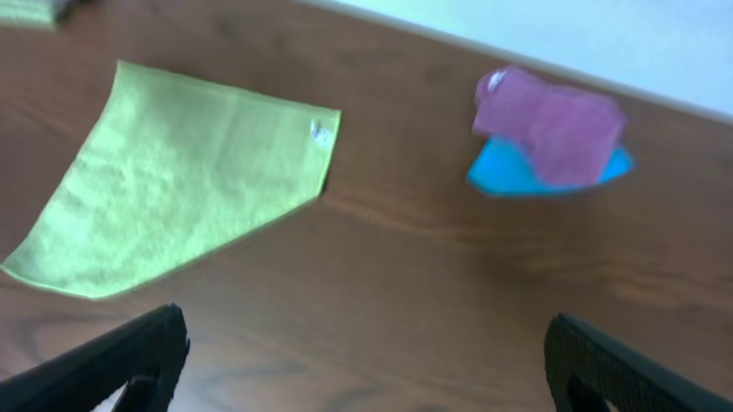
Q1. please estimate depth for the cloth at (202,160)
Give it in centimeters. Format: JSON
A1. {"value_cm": 47.2}

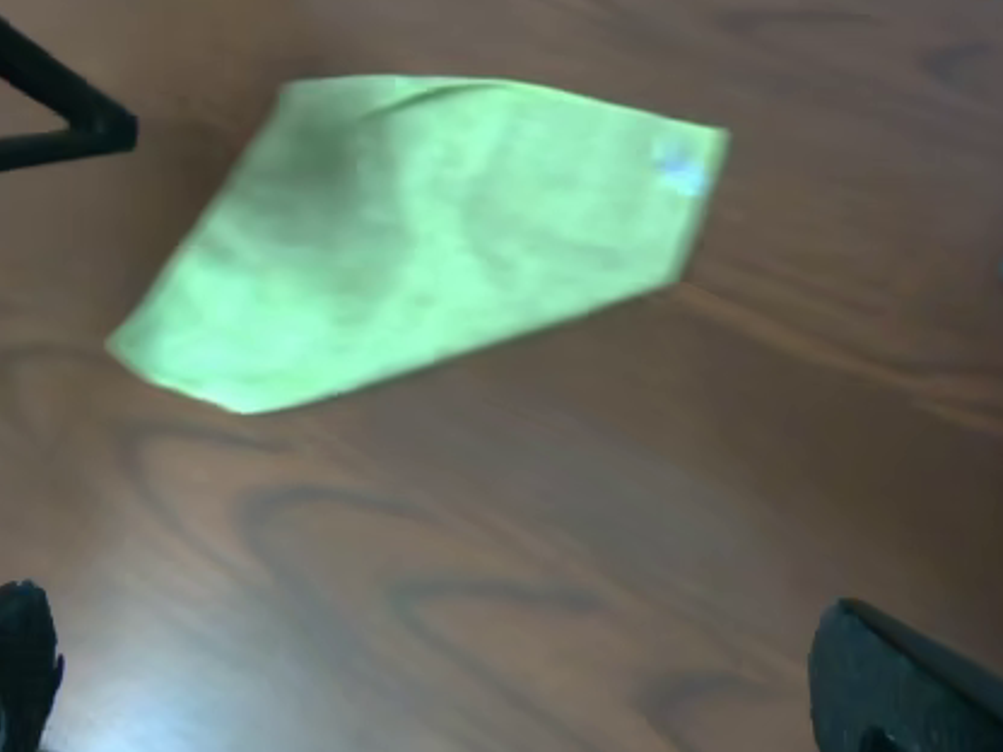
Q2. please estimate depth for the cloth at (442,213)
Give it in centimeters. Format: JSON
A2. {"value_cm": 52.0}

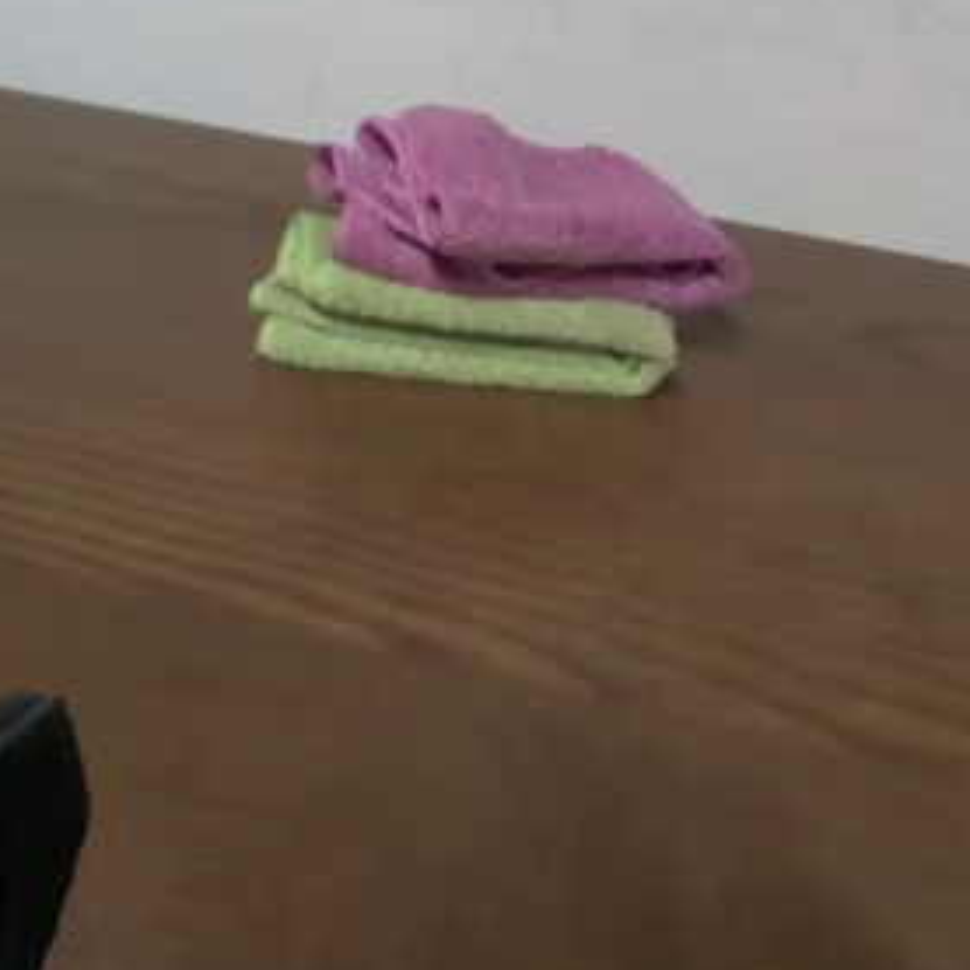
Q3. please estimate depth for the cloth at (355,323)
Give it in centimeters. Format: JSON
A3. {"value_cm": 43.7}

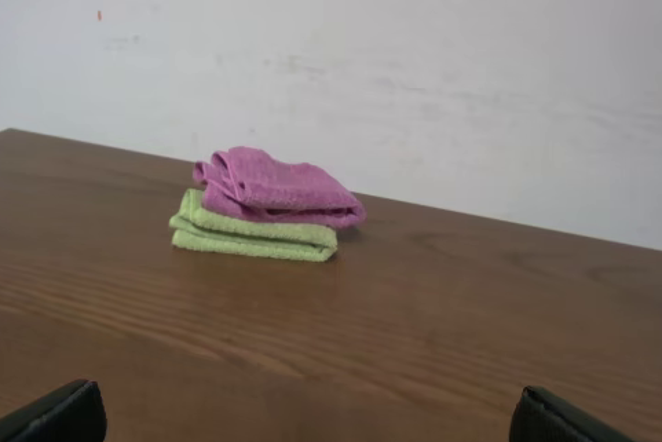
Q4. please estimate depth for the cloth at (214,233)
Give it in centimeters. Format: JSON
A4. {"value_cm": 43.7}

